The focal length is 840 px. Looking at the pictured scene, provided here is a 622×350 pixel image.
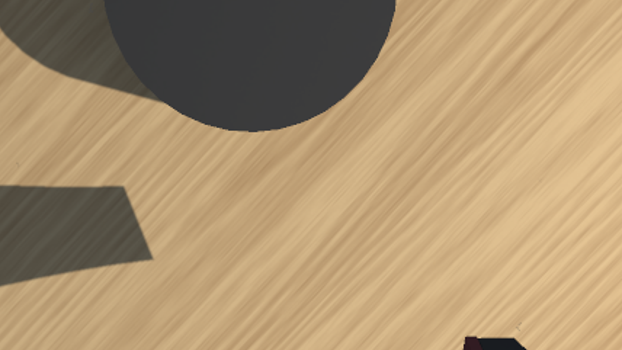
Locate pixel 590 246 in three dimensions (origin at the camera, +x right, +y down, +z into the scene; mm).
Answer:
(62, 16, 192)

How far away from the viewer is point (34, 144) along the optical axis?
162 millimetres

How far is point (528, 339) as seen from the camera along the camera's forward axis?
0.633ft

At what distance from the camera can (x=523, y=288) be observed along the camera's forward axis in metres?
0.190

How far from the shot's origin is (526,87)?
0.597 ft

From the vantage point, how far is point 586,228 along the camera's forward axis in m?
0.191

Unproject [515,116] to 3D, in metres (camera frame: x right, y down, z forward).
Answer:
(0.043, -0.012, 0.183)

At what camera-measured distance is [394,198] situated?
0.180m

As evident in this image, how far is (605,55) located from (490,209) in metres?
0.041

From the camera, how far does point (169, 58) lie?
144 millimetres

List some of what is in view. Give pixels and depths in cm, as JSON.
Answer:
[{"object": "cap", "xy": [250, 10], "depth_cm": 14.5}]

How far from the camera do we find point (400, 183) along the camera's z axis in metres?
0.180
